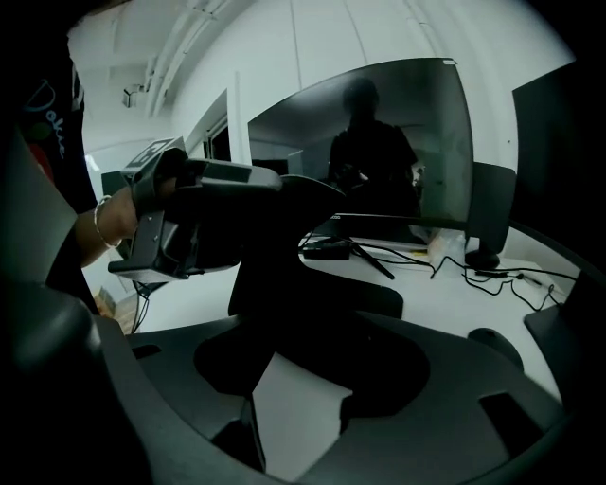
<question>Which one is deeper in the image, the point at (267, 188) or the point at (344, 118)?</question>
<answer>Probably the point at (344, 118).</answer>
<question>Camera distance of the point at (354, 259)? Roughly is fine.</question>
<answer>Approximately 366 mm.</answer>
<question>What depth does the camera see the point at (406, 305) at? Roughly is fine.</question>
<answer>It's about 203 mm away.</answer>
